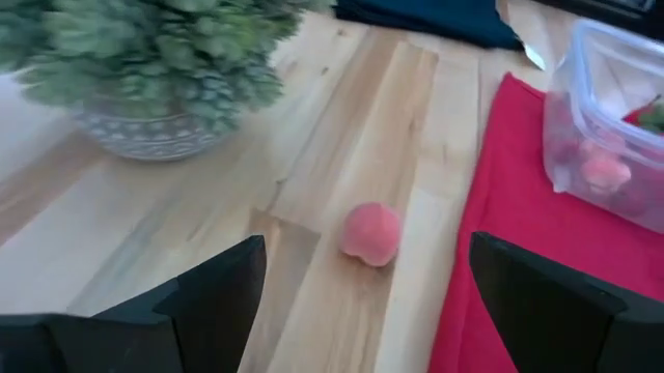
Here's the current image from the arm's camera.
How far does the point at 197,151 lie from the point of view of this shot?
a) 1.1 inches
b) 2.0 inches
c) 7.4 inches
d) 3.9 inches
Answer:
c
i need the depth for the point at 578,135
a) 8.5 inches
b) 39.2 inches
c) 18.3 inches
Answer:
a
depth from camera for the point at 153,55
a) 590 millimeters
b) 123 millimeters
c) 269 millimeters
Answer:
b
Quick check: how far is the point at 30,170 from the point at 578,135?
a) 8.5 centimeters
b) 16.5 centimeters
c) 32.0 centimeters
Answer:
c
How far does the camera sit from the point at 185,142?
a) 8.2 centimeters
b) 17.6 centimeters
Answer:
b
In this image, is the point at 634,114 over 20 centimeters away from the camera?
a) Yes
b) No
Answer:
a
